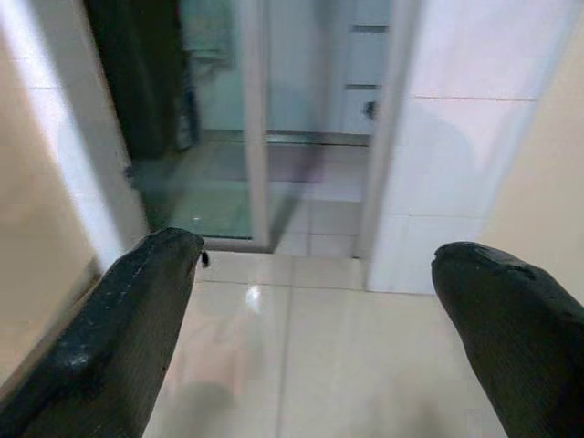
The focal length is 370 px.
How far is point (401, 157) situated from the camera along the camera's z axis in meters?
0.779

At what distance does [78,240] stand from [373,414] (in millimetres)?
804

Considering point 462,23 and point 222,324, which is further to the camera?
point 222,324

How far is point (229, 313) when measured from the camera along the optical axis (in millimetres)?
969

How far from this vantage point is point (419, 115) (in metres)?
0.721

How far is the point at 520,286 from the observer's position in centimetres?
7.2

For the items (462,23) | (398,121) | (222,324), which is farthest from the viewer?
(222,324)

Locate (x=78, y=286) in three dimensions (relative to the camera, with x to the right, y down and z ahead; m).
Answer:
(-0.539, 0.183, 0.933)

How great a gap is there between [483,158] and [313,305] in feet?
1.758

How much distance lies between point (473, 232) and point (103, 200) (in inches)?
34.82

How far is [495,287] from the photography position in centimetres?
7.8

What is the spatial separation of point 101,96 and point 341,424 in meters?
0.903

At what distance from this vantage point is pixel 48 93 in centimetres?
74.6

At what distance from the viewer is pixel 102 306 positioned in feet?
0.205

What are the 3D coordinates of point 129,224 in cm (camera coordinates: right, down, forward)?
(-44.5, 2.9, 101.3)

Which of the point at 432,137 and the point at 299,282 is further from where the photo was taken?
the point at 299,282

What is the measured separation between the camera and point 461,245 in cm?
9.4

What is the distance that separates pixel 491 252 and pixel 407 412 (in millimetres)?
835

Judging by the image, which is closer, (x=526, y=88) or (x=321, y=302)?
(x=526, y=88)

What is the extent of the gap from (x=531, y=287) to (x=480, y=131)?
29.62 inches

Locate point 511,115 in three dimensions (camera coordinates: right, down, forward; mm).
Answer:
(414, -187, 699)

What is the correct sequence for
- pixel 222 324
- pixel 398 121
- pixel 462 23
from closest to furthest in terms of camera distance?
pixel 462 23, pixel 398 121, pixel 222 324

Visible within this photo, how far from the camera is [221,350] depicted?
2.898ft
